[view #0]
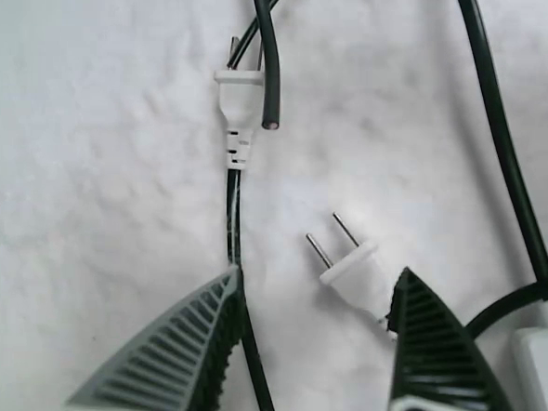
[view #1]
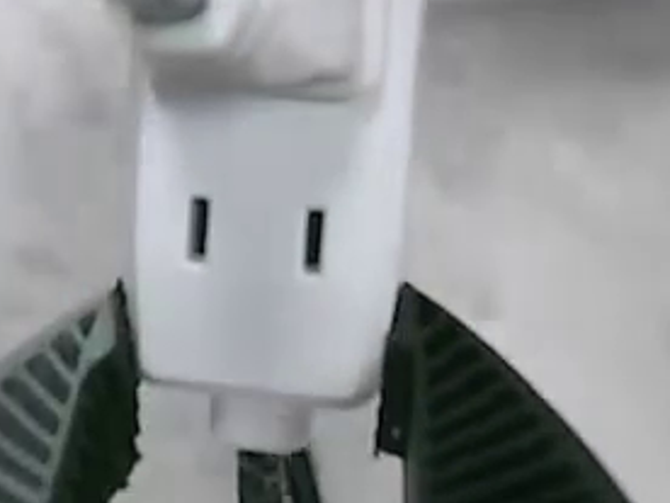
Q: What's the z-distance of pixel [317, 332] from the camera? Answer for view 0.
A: 152 millimetres
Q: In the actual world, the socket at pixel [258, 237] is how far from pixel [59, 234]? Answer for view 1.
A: 86 millimetres
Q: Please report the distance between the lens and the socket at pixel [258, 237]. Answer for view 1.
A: 118 millimetres
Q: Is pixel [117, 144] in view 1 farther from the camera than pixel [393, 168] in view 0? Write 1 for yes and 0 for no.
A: 1
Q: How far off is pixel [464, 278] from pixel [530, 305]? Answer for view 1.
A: 11 millimetres
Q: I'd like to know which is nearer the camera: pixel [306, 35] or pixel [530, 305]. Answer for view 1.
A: Pixel [306, 35]
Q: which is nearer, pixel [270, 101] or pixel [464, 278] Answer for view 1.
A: Pixel [270, 101]
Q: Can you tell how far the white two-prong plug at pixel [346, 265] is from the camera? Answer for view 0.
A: 150 millimetres
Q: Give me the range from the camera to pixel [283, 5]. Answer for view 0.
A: 169 millimetres
